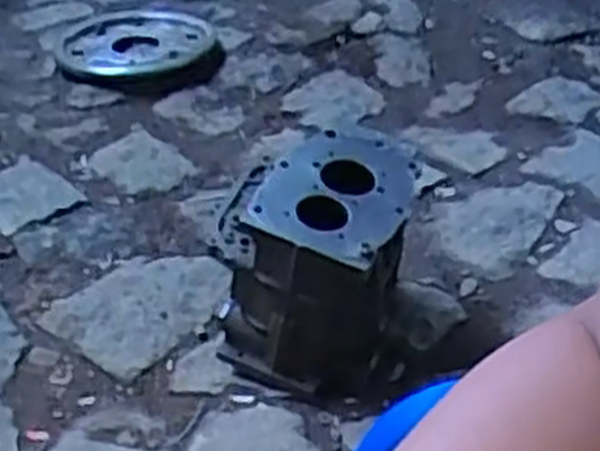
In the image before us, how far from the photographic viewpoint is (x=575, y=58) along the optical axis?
1824 mm

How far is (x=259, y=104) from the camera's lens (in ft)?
5.654

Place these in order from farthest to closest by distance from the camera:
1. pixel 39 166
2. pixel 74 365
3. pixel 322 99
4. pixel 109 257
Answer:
1. pixel 322 99
2. pixel 39 166
3. pixel 109 257
4. pixel 74 365

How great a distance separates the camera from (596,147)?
1.571 m

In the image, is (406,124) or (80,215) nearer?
(80,215)

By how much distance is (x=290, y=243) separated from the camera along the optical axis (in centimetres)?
107.5

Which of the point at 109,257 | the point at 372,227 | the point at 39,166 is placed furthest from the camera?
the point at 39,166

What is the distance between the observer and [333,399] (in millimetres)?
1194

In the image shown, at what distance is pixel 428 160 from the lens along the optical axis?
1.554m

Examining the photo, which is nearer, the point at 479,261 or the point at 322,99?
the point at 479,261

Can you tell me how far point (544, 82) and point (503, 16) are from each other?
25.9cm

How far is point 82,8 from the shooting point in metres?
1.936

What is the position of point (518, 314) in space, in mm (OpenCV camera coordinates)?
(290, 118, 1313)

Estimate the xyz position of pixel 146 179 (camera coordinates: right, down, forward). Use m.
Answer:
(-0.235, -0.071, 1.539)

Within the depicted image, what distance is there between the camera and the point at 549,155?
1.585 meters

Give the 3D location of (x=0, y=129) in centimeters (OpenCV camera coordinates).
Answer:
(-47.5, -15.2, 160.5)

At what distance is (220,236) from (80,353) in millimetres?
252

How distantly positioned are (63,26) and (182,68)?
0.266m

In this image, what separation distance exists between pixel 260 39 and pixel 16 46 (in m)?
0.444

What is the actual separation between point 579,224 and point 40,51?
3.158 ft

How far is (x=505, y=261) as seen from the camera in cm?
139.8

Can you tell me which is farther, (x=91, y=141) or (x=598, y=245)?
(x=91, y=141)

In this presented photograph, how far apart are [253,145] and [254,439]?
62.7 cm
